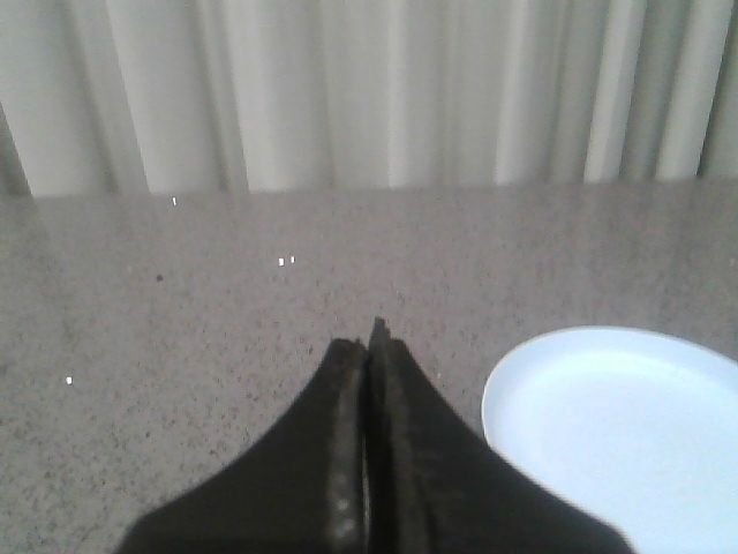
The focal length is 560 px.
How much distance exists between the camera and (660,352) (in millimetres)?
396

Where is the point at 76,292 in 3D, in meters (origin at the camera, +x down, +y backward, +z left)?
(0.038, -0.528, 0.272)

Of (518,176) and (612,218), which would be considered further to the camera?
(518,176)

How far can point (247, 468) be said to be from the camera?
2.68 inches

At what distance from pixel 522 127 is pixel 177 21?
41.6 centimetres

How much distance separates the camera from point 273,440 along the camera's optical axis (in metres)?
0.08

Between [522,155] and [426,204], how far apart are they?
0.14m

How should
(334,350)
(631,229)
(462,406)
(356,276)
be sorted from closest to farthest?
(334,350) → (462,406) → (356,276) → (631,229)

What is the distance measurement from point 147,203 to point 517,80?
1.530 ft

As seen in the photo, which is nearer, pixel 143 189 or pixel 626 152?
pixel 626 152

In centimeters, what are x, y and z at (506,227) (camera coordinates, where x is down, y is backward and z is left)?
(-2.5, -59.4, -14.4)

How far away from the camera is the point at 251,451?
0.237 feet

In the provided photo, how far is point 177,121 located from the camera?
2.281 ft

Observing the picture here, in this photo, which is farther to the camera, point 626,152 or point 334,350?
point 626,152

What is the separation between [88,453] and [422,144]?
0.49 meters

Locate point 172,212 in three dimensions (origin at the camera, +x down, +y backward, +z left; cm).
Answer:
(-4.6, -67.6, 23.5)

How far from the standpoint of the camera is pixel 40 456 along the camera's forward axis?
36.0cm

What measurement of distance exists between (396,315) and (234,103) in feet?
1.21

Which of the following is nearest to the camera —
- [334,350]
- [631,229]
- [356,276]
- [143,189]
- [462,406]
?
[334,350]

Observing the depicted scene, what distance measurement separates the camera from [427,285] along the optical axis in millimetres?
505

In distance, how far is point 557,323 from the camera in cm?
44.8

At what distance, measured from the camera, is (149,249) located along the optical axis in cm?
59.6

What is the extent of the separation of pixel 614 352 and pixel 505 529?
38.3 centimetres
